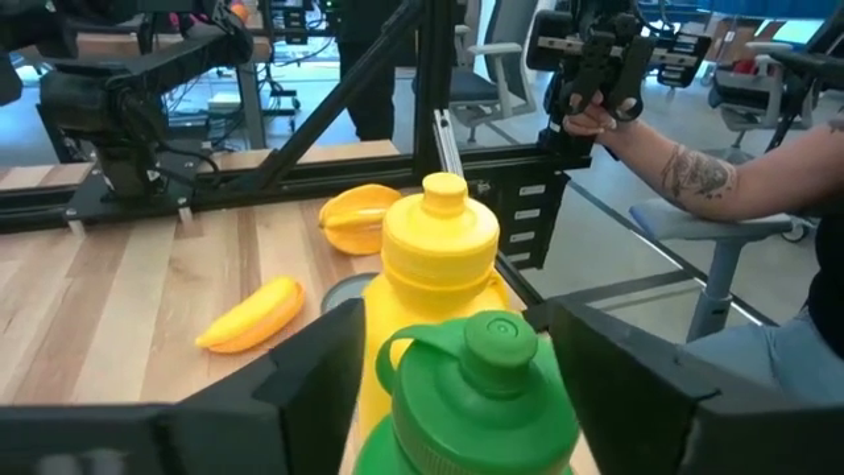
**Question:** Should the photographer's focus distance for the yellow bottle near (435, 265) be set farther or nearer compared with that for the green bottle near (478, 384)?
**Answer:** farther

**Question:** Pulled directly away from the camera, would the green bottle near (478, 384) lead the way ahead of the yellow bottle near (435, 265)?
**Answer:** no

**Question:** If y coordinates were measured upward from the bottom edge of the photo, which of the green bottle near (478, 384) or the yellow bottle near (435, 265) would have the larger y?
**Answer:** the yellow bottle

